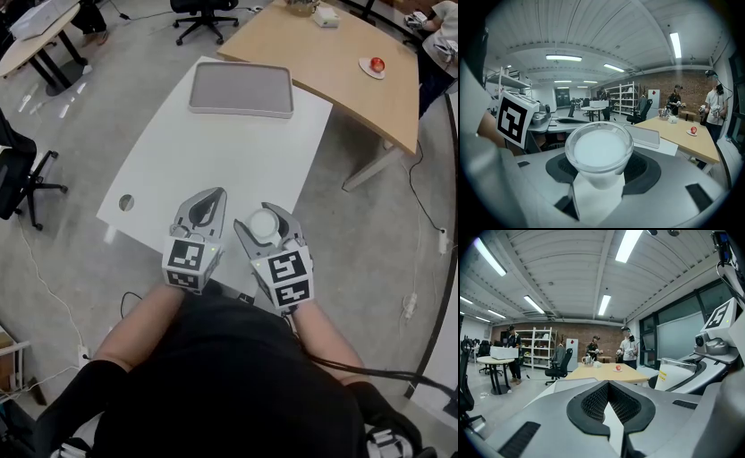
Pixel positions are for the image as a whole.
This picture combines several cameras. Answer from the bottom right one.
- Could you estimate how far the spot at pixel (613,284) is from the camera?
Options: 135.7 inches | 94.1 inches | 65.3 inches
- 65.3 inches
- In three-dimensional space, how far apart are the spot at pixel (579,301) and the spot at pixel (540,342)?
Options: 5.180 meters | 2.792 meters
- 2.792 meters
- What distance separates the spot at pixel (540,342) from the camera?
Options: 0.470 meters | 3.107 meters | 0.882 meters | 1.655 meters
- 3.107 meters
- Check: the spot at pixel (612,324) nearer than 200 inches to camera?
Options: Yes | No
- Yes
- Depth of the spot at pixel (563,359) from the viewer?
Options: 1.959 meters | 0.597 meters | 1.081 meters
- 1.959 meters
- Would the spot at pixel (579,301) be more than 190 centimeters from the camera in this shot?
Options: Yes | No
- Yes
